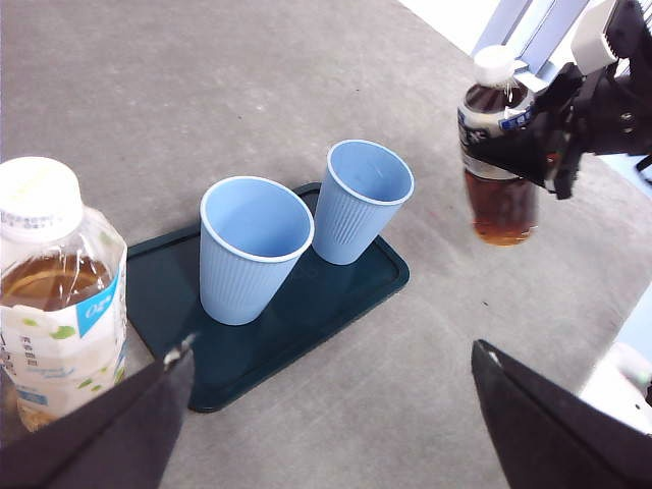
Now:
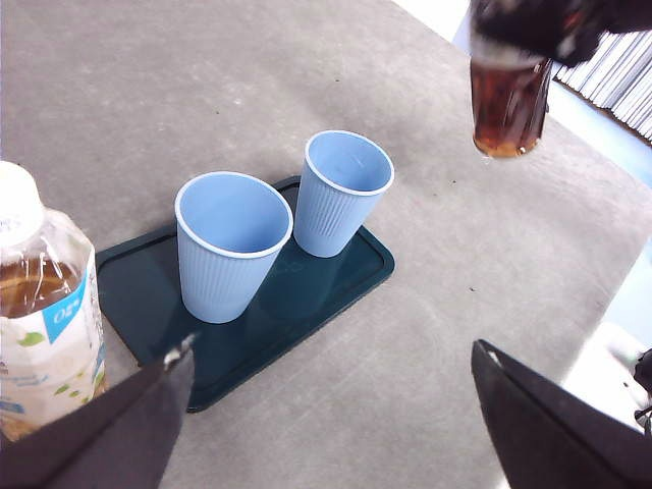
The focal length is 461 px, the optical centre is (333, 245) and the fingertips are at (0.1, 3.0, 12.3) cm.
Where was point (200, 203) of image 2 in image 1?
[224, 206]
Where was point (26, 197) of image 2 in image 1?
[68, 194]
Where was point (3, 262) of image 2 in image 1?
[42, 255]
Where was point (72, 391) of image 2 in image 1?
[95, 386]
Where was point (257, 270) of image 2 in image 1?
[276, 274]
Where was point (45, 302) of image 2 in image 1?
[79, 296]
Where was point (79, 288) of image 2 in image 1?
[112, 285]
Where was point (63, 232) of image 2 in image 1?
[98, 229]
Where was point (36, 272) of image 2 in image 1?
[72, 267]
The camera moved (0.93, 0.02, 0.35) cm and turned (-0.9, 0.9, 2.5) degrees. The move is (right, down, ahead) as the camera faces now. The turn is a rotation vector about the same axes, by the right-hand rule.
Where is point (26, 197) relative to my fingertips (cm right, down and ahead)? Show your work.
In image 1: (68, 194)
Lens distortion: small
Corrected for the turn = (68, 194) rotated by (0.9, -0.9, -2.5) degrees = (56, 198)
Shift in x = 56 − 26 = 30 px
Pixels from centre = 56 − 333 = -277 px
Depth = (focal length × move right − pixels from centre × move ahead) ÷ shift = (461 × 0.93 − (-277) × 0.35) ÷ 30 = (428.73 − (-96.95)) ÷ 30 = 525.68 ÷ 30 = 17.5 cm
Right of the camera ≈ -11.5 cm
Down from the camera ≈ -1.8 cm
From the fingertips = (right, down, depth) − fingertips = (-11.5, -1.8, 17.5) − (0.1, 3.0, 12.3) = (-11.6, -4.8, 5.2) cm
If I closed now, would that point be between the fingertips? no
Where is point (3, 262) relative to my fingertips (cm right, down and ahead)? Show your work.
In image 1: (42, 255)
Lens distortion: small
Corrected for the turn = (42, 255) rotated by (0.9, -0.9, -2.5) degrees = (32, 261)
Shift in x = 32 − 3 = 29 px
Pixels from centre = 32 − 333 = -301 px
Depth = (focal length × move right − pixels from centre × move ahead) ÷ shift = (461 × 0.93 − (-301) × 0.35) ÷ 29 = (428.73 − (-105.35)) ÷ 29 = 534.08 ÷ 29 = 18.4 cm
Right of the camera = (x − centre x) × depth ÷ focal length = (3 − 333) × 18.4 ÷ 461 = -13.2 cm
Down from the camera = (y − centre y) × depth ÷ focal length = (262 − 245) × 18.4 ÷ 461 = 0.7 cm
From the fingertips = (right, down, depth) − fingertips = (-13.2, 0.7, 18.4) − (0.1, 3.0, 12.3) = (-13.3, -2.3, 6.1) cm
If I closed now, would that point be between the fingertips? no
